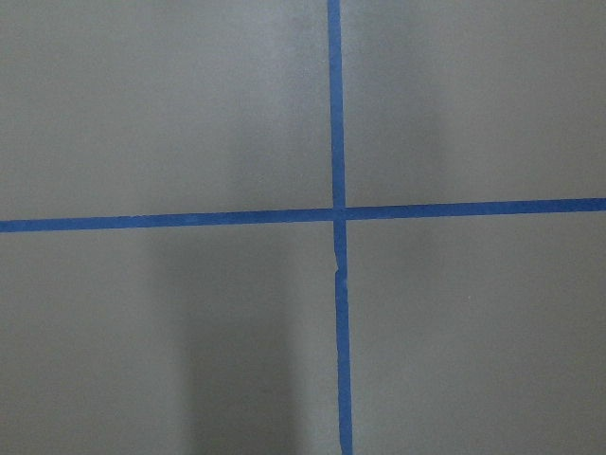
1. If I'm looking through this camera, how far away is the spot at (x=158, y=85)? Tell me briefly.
The range from the camera to the spot at (x=158, y=85) is 36.2 centimeters.
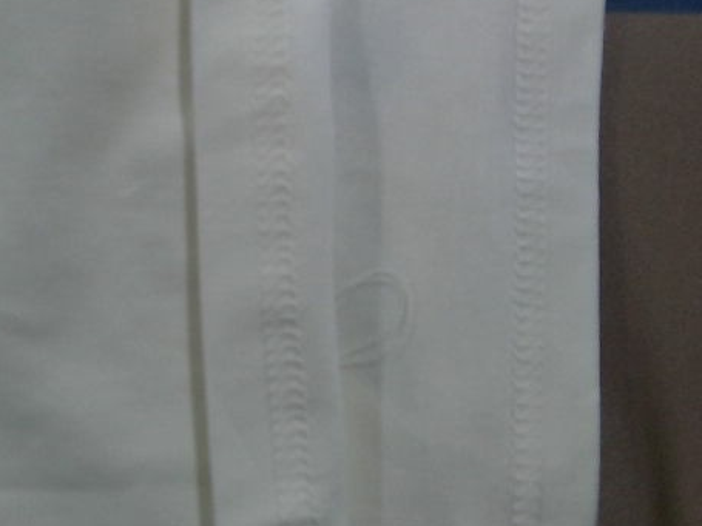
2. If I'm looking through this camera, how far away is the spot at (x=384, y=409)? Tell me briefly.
The range from the camera to the spot at (x=384, y=409) is 14.9 centimeters.
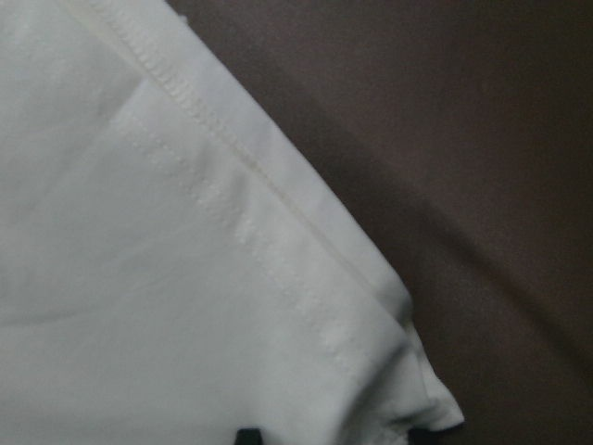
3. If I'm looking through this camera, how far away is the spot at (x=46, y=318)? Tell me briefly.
The range from the camera to the spot at (x=46, y=318) is 14.7 centimeters.
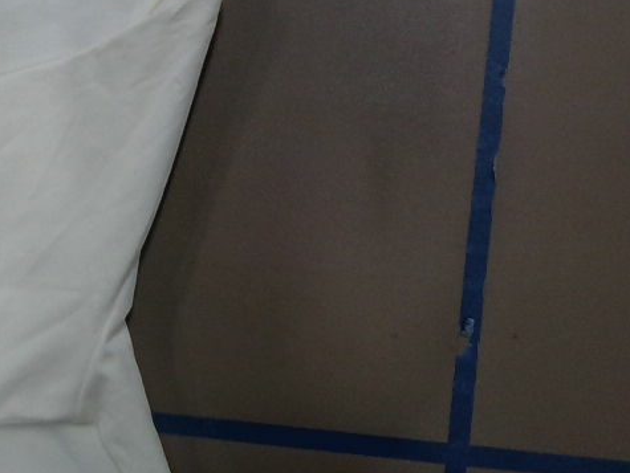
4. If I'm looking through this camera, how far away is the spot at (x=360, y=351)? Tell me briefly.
The range from the camera to the spot at (x=360, y=351) is 28.7 centimeters.
